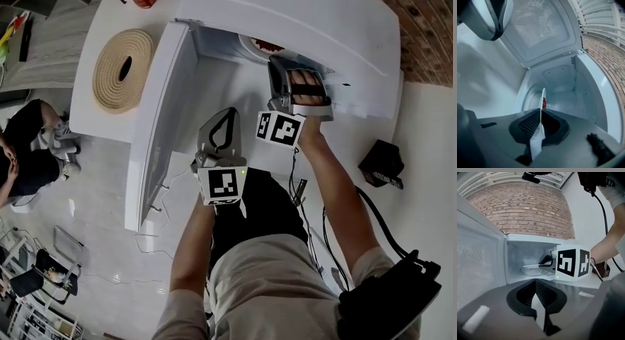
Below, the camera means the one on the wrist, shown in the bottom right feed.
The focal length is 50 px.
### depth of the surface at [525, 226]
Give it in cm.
49.1 centimetres from the camera.

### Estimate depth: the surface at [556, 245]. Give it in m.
That's 0.286 metres.

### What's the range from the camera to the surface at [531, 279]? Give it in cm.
It's roughly 9.9 centimetres from the lens.

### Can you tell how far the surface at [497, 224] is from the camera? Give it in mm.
Roughly 380 millimetres.

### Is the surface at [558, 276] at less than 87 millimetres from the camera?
no

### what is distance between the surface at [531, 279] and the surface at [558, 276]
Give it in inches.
~2.6 inches

